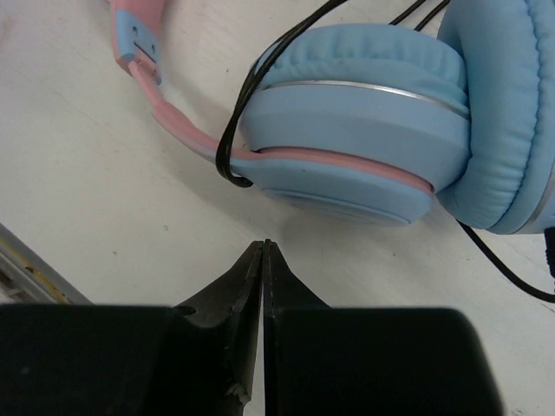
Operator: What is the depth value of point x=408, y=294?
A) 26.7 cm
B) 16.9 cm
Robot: B) 16.9 cm
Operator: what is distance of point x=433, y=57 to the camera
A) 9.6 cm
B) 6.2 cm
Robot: A) 9.6 cm
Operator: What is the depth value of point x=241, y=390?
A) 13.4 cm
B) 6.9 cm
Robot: B) 6.9 cm
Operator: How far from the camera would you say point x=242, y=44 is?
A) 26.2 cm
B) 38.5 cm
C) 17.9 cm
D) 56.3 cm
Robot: C) 17.9 cm
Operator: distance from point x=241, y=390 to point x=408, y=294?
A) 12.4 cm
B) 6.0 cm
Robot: A) 12.4 cm
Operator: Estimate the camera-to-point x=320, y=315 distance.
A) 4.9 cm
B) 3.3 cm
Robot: B) 3.3 cm
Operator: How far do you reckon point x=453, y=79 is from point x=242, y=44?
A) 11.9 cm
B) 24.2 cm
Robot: A) 11.9 cm
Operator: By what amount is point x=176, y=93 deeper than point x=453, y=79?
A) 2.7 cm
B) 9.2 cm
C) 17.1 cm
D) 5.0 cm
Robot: B) 9.2 cm
